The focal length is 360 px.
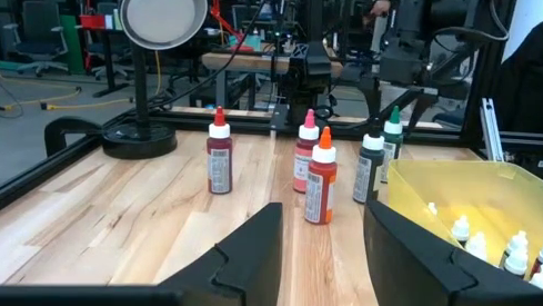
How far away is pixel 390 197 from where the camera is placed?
0.450 m

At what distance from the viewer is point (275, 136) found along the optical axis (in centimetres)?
75.4

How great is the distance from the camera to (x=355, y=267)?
0.369 metres

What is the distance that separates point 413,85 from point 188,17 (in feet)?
1.130

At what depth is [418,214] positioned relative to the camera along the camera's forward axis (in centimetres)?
37.6

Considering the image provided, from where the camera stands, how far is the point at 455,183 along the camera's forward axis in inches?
19.01

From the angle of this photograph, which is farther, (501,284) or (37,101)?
(37,101)

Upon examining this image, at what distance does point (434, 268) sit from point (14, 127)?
11.750ft

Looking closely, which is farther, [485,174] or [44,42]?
[44,42]

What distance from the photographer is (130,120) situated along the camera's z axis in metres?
0.721

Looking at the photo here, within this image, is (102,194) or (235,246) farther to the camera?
(102,194)

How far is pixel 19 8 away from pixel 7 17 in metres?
0.148

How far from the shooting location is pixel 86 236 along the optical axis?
0.405 metres

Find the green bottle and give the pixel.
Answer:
(391, 136)

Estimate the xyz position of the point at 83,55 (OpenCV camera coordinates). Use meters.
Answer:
(-2.037, -1.064, 4.034)

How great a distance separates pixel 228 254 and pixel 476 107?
81.2cm

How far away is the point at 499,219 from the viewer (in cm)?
46.0

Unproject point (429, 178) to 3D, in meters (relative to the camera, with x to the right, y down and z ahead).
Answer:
(0.216, 0.035, 0.478)
